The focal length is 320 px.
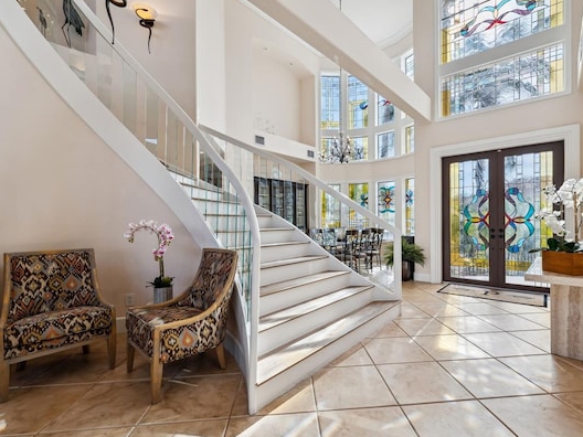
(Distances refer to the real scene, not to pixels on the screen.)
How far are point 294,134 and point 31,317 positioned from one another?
846 centimetres

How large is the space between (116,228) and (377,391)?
2966 mm

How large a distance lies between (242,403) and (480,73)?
6065 mm

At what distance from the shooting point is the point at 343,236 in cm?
719

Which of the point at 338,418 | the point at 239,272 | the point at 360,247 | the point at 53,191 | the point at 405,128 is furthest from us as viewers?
the point at 405,128

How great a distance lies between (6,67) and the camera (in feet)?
9.50

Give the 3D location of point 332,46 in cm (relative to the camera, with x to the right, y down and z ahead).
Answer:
(48, -195, 361)

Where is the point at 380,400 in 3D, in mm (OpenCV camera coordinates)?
(615, 1249, 2143)

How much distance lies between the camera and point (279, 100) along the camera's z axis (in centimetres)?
965

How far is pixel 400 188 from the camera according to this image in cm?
934

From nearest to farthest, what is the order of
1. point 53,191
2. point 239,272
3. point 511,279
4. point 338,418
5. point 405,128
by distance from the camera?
point 338,418 < point 239,272 < point 53,191 < point 511,279 < point 405,128

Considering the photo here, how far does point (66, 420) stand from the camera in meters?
2.07

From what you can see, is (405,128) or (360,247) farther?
(405,128)

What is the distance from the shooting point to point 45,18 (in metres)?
4.56

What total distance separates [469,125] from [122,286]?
5.70m

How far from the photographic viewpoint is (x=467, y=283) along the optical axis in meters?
5.42

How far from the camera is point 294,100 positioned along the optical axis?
33.2 ft

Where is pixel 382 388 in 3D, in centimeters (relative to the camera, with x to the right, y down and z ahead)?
(67, 125, 229)

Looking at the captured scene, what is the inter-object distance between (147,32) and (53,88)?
10.2 feet

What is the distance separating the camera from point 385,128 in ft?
32.2

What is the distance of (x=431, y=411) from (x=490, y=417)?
1.16ft

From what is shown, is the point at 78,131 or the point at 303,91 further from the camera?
the point at 303,91
